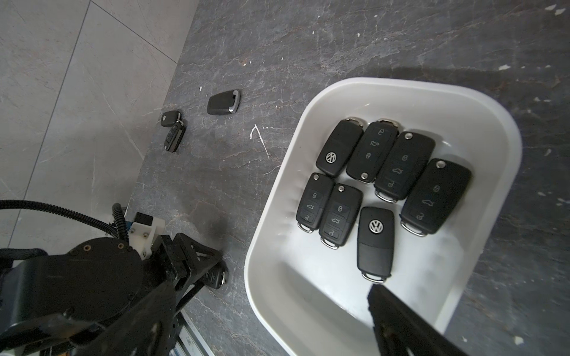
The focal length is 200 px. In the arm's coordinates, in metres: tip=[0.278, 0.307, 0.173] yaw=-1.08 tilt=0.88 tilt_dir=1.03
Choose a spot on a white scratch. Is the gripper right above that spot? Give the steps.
White scratch: at (252, 131)
Spot straight below the gripper: (349, 260)
Gap right in the picture: about -0.143 m
Gap up in the picture: about 0.184 m
Picture right, in the arm's axes = (cos(yaw), sin(yaw)) = (cos(-1.08), sin(-1.08)) = (0.471, -0.882)
Picture up, in the arm's axes = (-sin(yaw), cos(yaw)) = (0.882, 0.471)
Move = gap right * picture right + gap up * picture up = -0.143 * (0.471, -0.882) + 0.184 * (0.882, 0.471) = (0.095, 0.213) m
Target = tip + move = (0.278, 0.307) + (0.095, 0.213) = (0.373, 0.520) m
Length of the move = sqrt(0.095^2 + 0.213^2) = 0.233 m
Lined up (within 0.02 m)? 0.233 >= 0.02, so no
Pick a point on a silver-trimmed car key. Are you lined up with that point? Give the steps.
Silver-trimmed car key: at (440, 187)
Spot straight below the gripper: (349, 260)
Gap right in the picture: about 0.088 m
Gap up in the picture: about 0.063 m
Picture right, in the arm's axes = (cos(yaw), sin(yaw)) = (cos(-1.08), sin(-1.08)) = (0.471, -0.882)
Picture up, in the arm's axes = (-sin(yaw), cos(yaw)) = (0.882, 0.471)
Move = gap right * picture right + gap up * picture up = 0.088 * (0.471, -0.882) + 0.063 * (0.882, 0.471) = (0.097, -0.048) m
Target = tip + move = (0.278, 0.307) + (0.097, -0.048) = (0.375, 0.259) m
Length of the move = sqrt(0.097^2 + (-0.048)^2) = 0.108 m
Lined up (within 0.02 m)? 0.108 >= 0.02, so no
